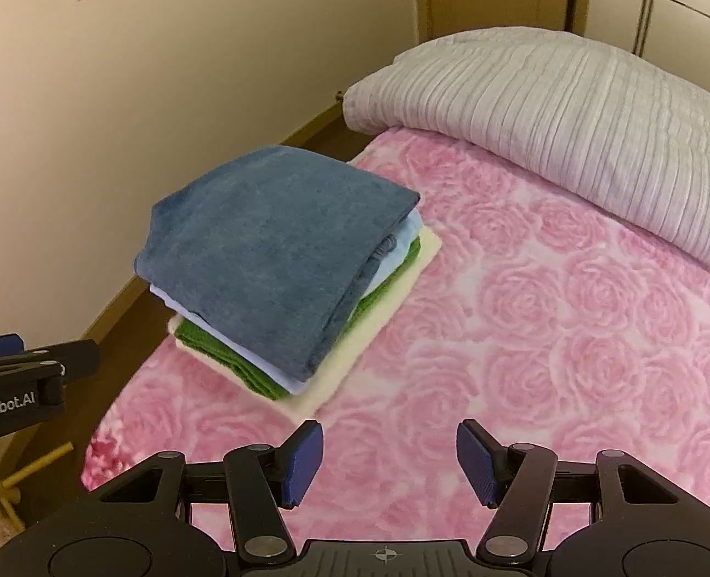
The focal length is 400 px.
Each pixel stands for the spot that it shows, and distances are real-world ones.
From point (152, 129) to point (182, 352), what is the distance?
0.965 m

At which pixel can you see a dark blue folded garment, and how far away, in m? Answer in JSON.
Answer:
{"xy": [277, 258], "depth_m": 0.391}

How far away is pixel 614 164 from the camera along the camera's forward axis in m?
0.559

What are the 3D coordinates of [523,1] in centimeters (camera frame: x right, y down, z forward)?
(81.2, -148.5, 154.6)

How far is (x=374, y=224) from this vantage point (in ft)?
1.347

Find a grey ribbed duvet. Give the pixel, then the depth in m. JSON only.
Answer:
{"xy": [606, 115], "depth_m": 0.579}

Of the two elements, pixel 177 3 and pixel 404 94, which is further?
pixel 177 3

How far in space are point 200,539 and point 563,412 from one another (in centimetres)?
47.0

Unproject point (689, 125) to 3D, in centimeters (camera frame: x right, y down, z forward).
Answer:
(66.2, -35.5, 56.1)

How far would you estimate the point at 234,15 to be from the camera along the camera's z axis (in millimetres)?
1146

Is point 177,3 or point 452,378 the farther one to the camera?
point 177,3

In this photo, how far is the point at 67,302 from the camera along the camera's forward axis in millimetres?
1098

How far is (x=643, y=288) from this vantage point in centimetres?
50.9

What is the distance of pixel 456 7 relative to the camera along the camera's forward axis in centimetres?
185.7

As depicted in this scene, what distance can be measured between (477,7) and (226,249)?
2.193m

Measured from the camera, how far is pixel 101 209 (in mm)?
1099

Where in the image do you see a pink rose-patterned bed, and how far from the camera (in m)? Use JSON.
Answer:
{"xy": [551, 335], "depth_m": 0.491}

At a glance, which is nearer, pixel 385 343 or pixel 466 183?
pixel 385 343

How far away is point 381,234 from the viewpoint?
40.1 centimetres

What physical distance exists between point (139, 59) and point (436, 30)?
5.932ft
